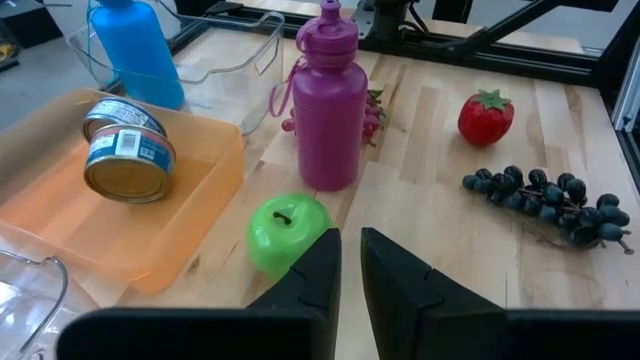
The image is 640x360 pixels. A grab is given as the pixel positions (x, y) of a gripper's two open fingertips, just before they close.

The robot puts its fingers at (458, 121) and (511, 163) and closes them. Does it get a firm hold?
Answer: No

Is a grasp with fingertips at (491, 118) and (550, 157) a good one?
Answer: No

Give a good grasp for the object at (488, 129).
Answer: [[452, 111], [516, 132]]

